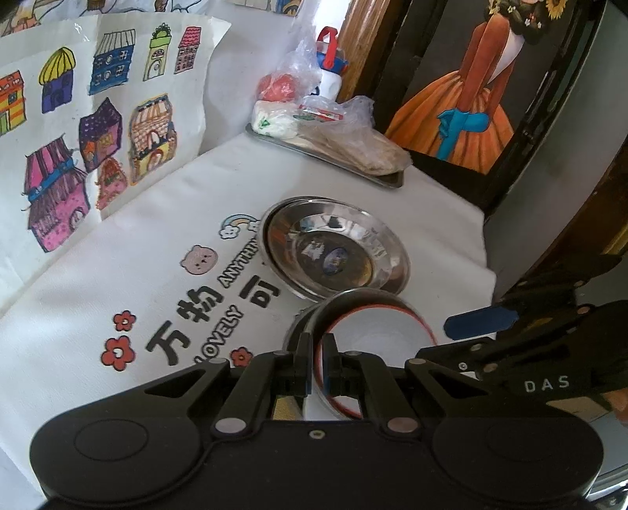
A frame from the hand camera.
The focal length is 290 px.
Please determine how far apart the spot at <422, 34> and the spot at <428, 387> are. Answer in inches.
From the spot at <422, 34> to the spot at <428, 387> it is 37.1 inches.
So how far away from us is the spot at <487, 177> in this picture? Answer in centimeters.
From the lens, the spot at <487, 177> is about 114.5 centimeters away.
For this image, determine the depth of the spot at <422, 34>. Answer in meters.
From where the picture was taken, the spot at <422, 34> is about 0.608 meters away.
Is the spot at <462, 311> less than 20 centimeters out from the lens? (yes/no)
No.
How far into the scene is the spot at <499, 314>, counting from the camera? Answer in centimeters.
The distance from the camera to the spot at <499, 314> is 16.9 centimeters.
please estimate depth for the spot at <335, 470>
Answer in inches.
From the lens, the spot at <335, 470> is about 1.8 inches away.
